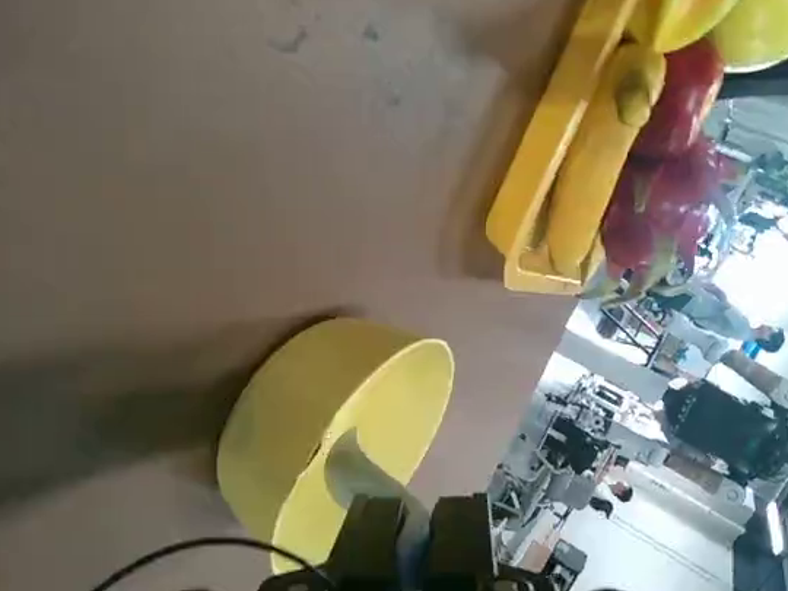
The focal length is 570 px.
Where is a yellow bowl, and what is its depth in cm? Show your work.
Position in the image: (275, 434)
Edges: (268, 540), (386, 327)
Apparent size = sqrt((386 - 268)**2 + (540 - 327)**2) = 244 px
Physical size ~ 9.3 cm
Distance from the camera = focal length * physical size / apparent size = 570 * 9.3 / 244 = 21.7 cm
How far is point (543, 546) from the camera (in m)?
2.61
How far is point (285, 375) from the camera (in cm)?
21.3
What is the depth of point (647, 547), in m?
6.09
